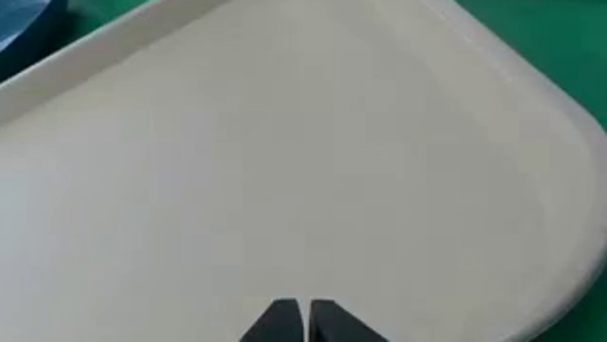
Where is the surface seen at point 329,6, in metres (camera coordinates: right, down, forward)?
(0.012, -0.085, 0.333)

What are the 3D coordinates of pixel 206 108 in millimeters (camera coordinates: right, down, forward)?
(-49, -31, 311)

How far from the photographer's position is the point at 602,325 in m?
0.169

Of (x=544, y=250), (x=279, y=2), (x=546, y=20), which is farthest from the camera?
(x=279, y=2)

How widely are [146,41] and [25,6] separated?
21.6 centimetres

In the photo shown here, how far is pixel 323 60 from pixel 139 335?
15.3 centimetres

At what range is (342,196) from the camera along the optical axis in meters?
0.235

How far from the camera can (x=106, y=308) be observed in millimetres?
241

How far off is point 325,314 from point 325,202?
5.53 inches

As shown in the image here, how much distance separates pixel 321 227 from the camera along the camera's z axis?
0.229 m

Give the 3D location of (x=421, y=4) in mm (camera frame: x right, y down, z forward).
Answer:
(50, -71, 277)

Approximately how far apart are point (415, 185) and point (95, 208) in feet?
0.507

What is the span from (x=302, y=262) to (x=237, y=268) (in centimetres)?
2.7

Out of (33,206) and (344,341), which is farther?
(33,206)

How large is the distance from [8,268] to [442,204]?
0.204 metres

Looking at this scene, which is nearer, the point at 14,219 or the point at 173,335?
the point at 173,335

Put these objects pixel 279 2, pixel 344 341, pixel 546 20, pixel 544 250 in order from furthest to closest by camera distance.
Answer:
pixel 279 2 → pixel 546 20 → pixel 544 250 → pixel 344 341

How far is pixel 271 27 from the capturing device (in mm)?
340

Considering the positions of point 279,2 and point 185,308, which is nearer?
point 185,308

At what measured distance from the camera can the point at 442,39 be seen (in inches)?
10.41

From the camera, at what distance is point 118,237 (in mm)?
268

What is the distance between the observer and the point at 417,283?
195 millimetres

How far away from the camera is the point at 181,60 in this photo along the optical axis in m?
0.353
